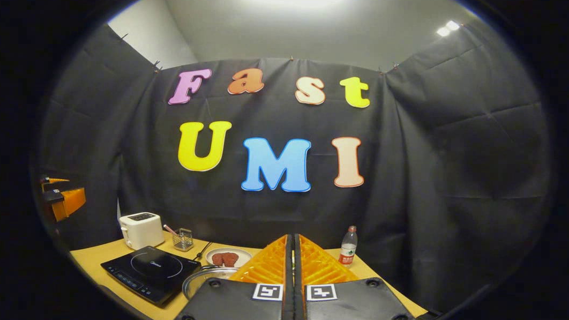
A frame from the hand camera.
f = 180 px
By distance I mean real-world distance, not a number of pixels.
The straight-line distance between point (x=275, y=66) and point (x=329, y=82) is 40 cm.
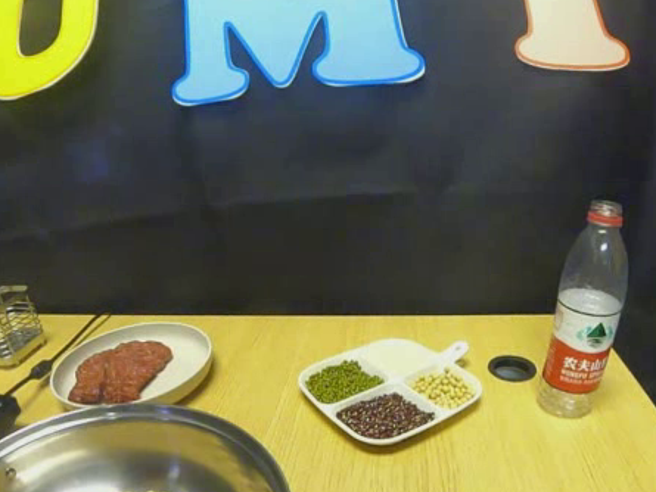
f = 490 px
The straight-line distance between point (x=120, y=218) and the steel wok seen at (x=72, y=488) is 52 cm.
